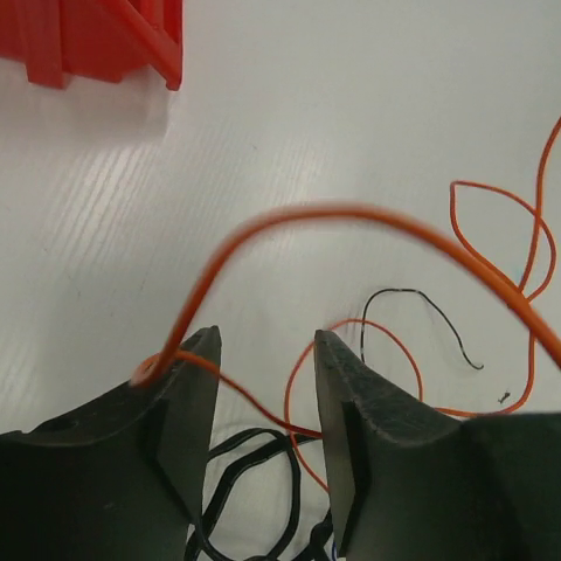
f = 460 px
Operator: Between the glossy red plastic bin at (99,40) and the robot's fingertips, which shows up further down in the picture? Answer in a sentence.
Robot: The robot's fingertips are further down in the picture.
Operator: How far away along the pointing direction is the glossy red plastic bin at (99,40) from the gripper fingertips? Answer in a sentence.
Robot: That'd be 10.9 cm.
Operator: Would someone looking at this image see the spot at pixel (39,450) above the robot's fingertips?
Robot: No.
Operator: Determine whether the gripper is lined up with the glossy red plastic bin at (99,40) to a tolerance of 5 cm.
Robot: No.
